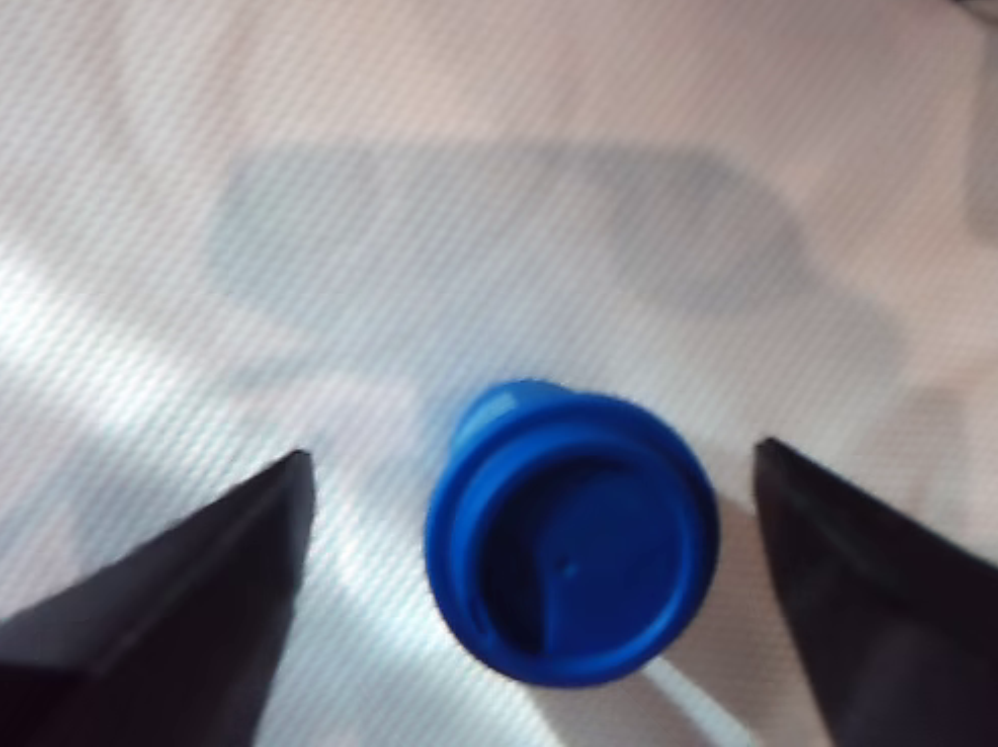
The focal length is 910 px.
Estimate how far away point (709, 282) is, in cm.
15.4
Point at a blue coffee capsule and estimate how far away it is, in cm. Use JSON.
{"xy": [569, 535], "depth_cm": 10.2}
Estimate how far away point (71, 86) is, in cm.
13.4
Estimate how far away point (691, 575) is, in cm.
10.4
